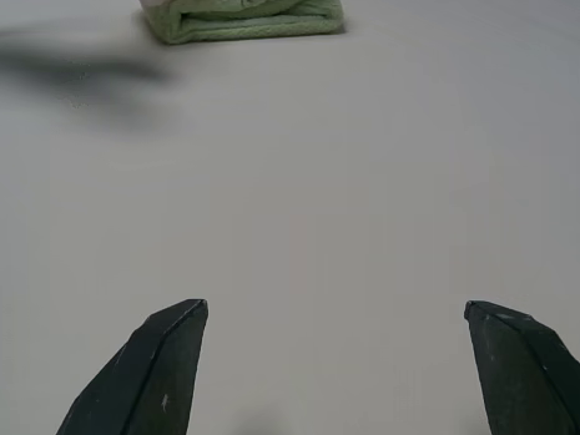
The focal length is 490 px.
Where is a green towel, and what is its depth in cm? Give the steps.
Location: (280, 5)
Edge pixels: (145, 14), (338, 2)
Span in pixels = sqrt((338 - 145)^2 + (14 - 2)^2) = 193 px
True span: about 17.4 cm
Distance = focal length * true span / span in pixels = 490 * 17.4 / 193 = 44.2 cm
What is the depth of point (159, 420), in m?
0.091
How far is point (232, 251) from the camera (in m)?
0.216
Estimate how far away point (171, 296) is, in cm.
19.7
